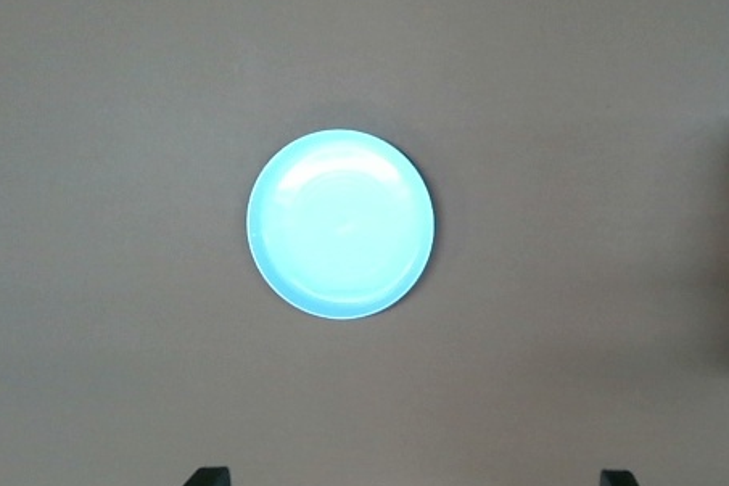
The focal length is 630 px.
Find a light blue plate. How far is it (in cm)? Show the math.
Position in the image: (340, 221)
Edge pixels: (247, 224), (433, 224)
Size in the image = 433 - 247 = 186 px
Actual size ≈ 18.6 cm
Depth = focal length · actual size / size in the image = 630 · 18.6 / 186 = 63.0 cm
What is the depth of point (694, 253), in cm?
61.8
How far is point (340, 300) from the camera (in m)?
0.63
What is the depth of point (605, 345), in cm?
63.2
